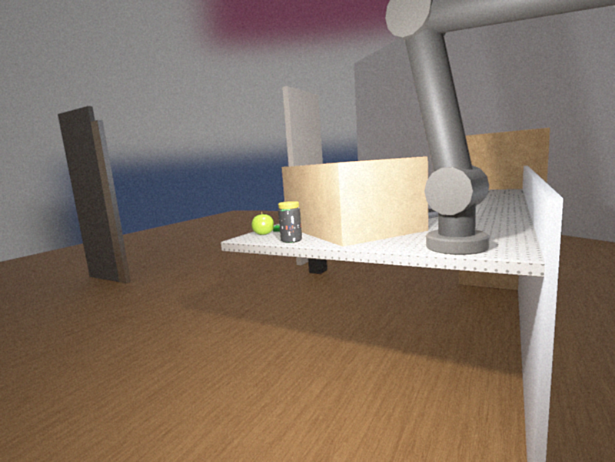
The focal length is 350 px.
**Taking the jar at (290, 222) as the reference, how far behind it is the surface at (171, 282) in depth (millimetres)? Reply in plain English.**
The surface at (171, 282) is 1752 millimetres farther back.

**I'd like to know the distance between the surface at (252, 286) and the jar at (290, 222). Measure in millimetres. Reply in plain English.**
Looks like 1619 millimetres.

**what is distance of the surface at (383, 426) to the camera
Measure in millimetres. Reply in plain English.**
It's 1109 millimetres away.

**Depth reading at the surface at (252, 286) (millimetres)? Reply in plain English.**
Its depth is about 2525 millimetres.

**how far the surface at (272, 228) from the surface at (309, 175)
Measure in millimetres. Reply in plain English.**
Straight line: 228 millimetres.

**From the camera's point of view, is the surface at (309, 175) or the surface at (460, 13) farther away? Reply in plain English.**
The farther one is the surface at (309, 175).

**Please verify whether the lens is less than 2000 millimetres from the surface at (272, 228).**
yep

